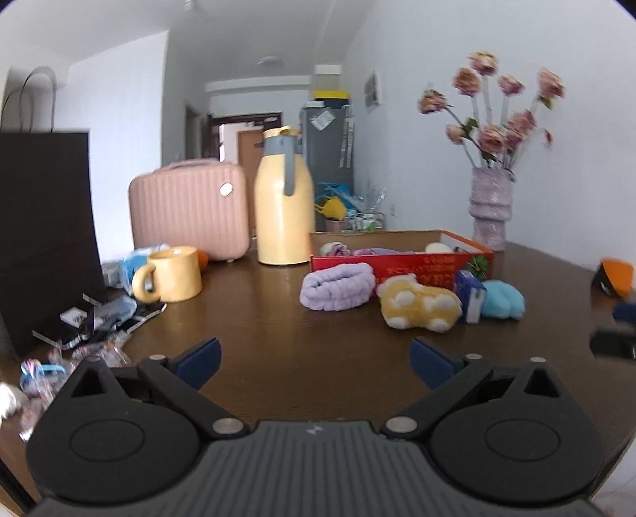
[request] If the image were cropped to keep only x < width / 2, would the yellow mug be cut out?
[reply] no
[request] Was the camera aimed too far right to have the yellow mug centred?
[reply] yes
[request] After a top-bottom mirror of this image, would the pink case located at x=177, y=203 sit in the right or left half?
[reply] left
[request] Moving the pink case located at x=177, y=203 which way, right or left, would make it less off-centre in the picture?
[reply] right
[request] If the camera had to face away from the cardboard box located at x=436, y=270, which way would it rotate, left or right?
[reply] left
